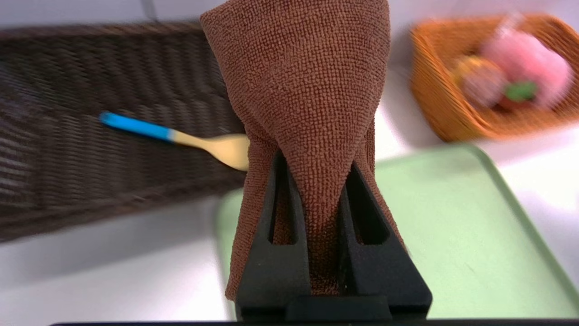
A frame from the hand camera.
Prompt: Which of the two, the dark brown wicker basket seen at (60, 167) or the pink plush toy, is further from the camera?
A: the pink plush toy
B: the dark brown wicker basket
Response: A: the pink plush toy

